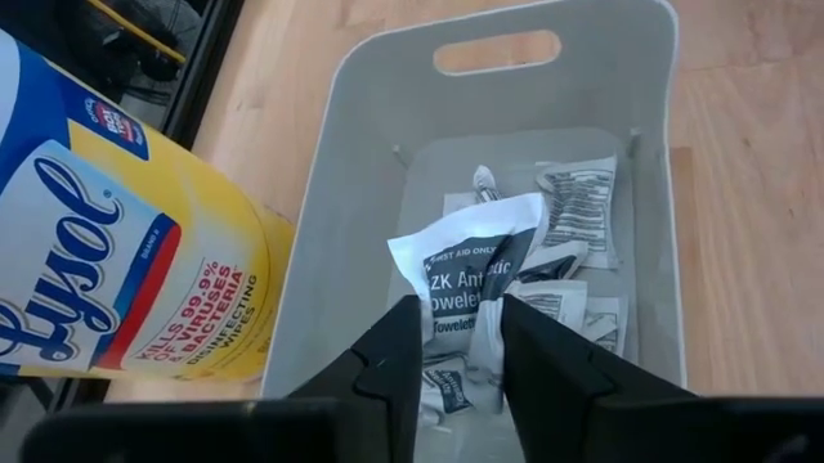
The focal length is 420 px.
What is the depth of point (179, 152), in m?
0.174
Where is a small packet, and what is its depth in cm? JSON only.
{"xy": [554, 263], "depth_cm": 19.9}
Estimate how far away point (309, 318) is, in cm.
16.6
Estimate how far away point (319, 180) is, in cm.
17.7
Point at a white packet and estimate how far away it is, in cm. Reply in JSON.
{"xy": [608, 309], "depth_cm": 18.7}
